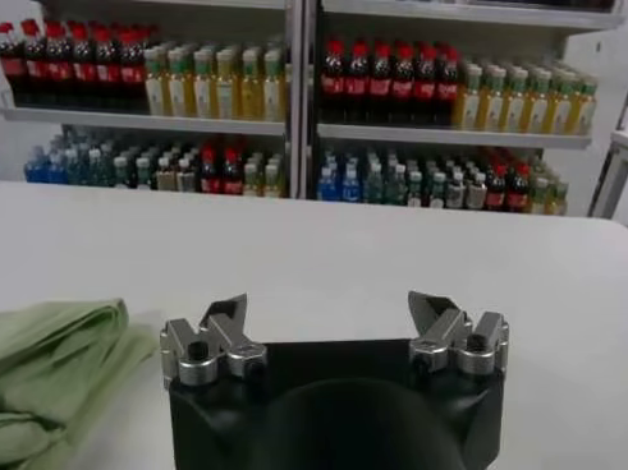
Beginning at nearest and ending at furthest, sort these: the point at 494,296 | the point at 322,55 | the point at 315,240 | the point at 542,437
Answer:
the point at 542,437, the point at 494,296, the point at 315,240, the point at 322,55

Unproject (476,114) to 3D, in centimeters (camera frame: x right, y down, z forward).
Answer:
(51.1, -37.9, 128.5)

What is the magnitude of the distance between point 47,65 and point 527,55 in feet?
5.215

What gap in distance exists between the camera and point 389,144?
1548 mm

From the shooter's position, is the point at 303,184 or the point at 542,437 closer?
the point at 542,437

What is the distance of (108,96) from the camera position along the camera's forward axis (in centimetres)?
132.2

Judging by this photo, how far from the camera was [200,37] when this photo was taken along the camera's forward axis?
1.489 meters

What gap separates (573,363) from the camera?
0.316m

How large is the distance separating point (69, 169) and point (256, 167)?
0.599 meters

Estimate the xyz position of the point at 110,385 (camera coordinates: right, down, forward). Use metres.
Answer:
(-0.134, 0.099, 0.283)

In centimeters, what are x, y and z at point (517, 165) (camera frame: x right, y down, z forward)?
(67.7, -23.2, 135.2)

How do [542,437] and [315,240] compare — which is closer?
[542,437]

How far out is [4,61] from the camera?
1275 mm

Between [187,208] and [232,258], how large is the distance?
139 mm

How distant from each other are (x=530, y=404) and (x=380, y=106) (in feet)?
3.785

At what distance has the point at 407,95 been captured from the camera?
4.190ft

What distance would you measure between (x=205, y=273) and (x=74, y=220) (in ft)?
0.672

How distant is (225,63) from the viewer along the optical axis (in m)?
1.277

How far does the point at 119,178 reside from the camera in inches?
55.64

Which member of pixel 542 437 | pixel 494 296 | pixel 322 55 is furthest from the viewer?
pixel 322 55

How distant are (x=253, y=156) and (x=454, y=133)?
67.7 centimetres

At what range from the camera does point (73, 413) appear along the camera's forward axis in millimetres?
255
